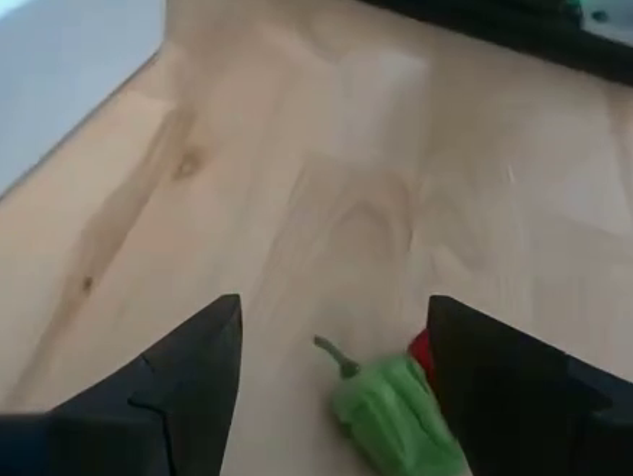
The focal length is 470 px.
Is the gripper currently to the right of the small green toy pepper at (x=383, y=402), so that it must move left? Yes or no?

no

